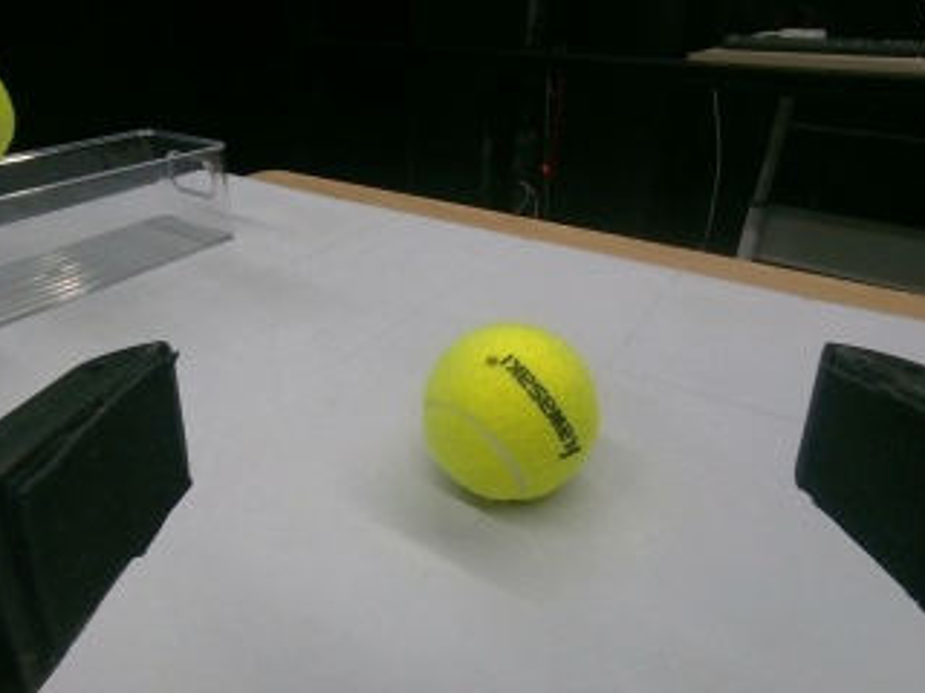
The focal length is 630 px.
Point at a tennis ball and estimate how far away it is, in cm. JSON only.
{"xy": [510, 402], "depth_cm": 20.9}
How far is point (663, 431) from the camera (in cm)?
28.1
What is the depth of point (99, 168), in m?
0.484
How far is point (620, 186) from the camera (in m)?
1.678
